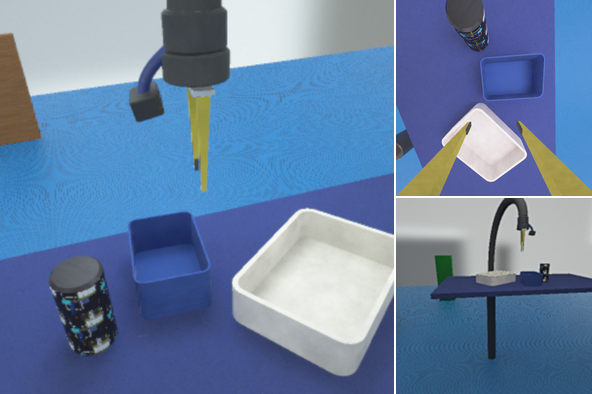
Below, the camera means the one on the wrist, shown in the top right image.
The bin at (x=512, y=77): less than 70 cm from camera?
yep
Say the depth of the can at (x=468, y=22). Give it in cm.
14.9 cm
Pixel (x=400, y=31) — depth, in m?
0.261 m
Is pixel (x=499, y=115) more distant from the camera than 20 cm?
yep
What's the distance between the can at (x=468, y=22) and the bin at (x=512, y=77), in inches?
7.2 in
